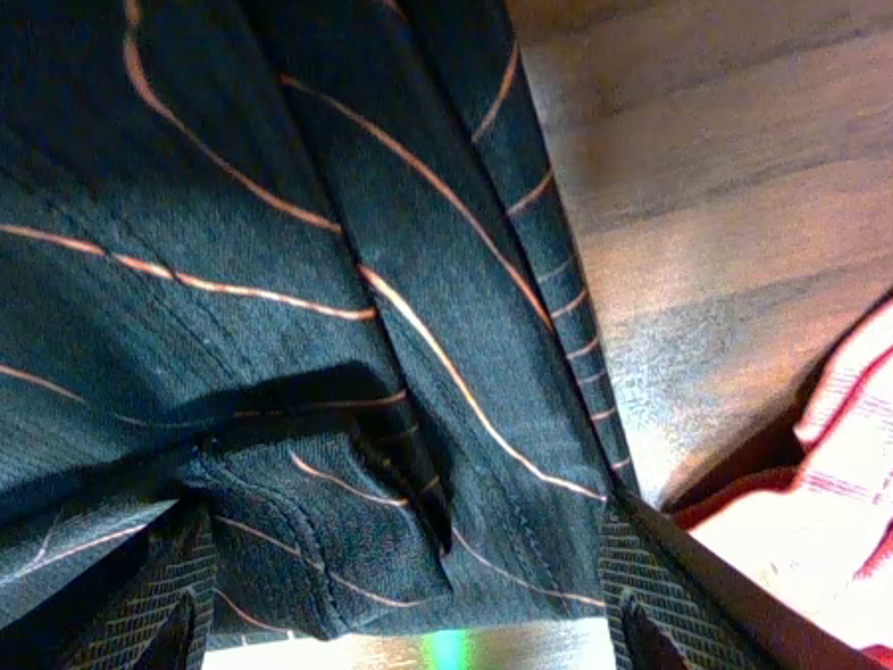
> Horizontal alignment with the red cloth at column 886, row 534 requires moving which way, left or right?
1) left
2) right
2)
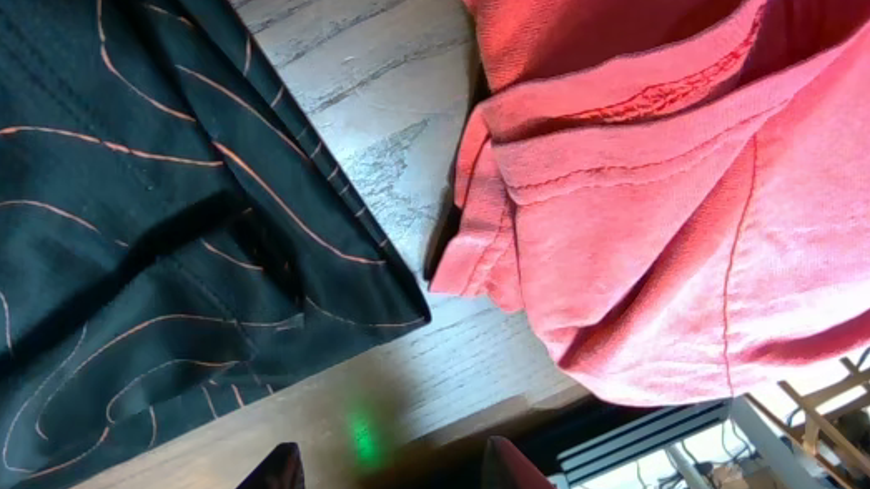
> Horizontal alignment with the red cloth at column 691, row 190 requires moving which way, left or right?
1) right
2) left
1)
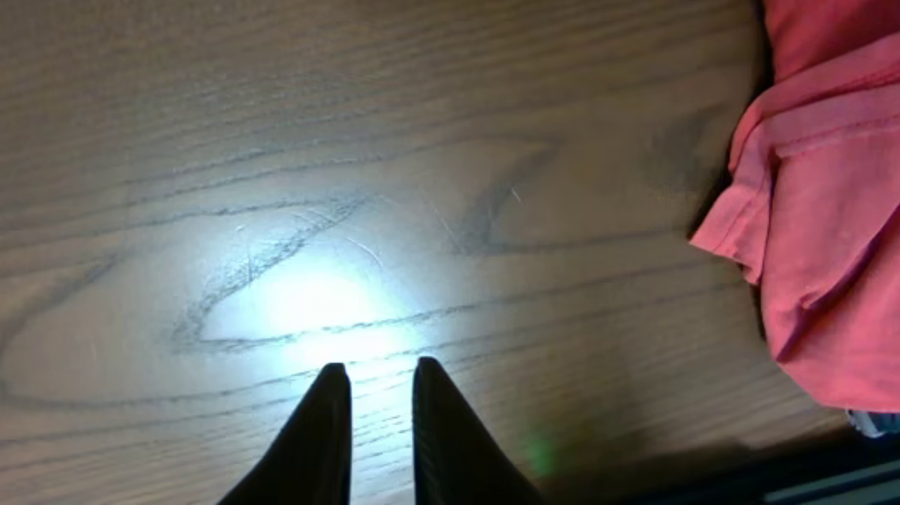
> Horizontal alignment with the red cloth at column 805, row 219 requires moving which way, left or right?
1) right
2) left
1)
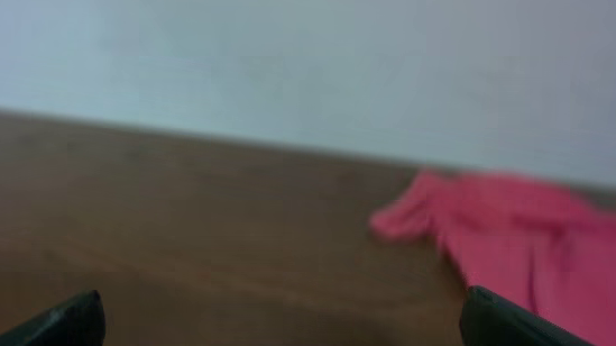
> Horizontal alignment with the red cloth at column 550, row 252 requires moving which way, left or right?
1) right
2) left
1)
